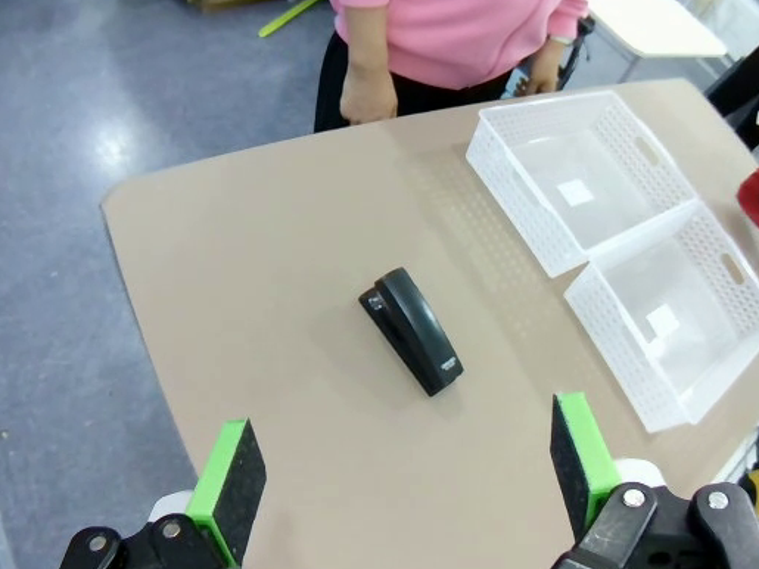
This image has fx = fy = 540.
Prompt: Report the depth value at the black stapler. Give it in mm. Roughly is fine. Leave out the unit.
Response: 469

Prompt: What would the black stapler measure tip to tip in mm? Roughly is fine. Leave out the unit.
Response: 112

